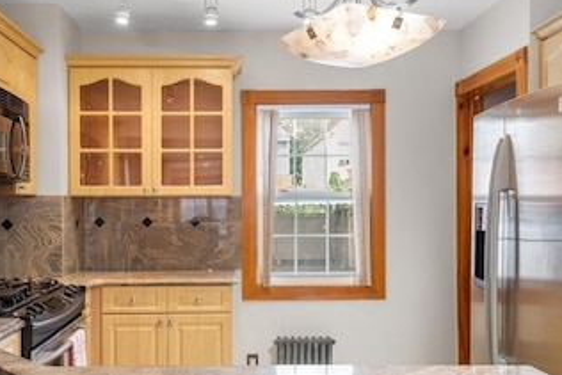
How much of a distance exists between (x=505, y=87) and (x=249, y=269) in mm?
2002

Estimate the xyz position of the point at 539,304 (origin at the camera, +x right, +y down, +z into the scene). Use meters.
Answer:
(0.98, 0.46, 2.34)

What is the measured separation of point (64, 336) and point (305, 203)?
7.06 ft

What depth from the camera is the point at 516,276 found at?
8.17 feet

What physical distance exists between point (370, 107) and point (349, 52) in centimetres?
201

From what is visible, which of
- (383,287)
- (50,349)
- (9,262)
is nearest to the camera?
(50,349)

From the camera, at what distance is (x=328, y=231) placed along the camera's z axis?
168 inches

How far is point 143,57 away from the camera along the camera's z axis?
3712mm

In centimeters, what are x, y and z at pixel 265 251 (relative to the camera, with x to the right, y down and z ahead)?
(-11, 45, 407)

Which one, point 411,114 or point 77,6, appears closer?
point 77,6

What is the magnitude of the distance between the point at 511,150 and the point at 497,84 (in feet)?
4.32

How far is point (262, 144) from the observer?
4.12 m

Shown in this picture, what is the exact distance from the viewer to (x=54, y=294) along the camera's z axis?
2.68m

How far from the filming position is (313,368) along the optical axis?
4.60 feet

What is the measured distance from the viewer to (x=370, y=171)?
4.18m

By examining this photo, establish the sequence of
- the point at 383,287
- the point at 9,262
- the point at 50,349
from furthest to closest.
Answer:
the point at 383,287
the point at 9,262
the point at 50,349

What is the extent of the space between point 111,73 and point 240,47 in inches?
36.1

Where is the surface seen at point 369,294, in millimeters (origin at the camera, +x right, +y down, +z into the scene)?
(594, 742, 4108)

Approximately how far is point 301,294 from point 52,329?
2.05 meters

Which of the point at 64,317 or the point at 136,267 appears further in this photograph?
the point at 136,267

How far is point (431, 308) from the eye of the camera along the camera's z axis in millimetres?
4167

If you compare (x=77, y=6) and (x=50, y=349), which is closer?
(x=50, y=349)

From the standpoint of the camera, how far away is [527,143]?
2.51 meters
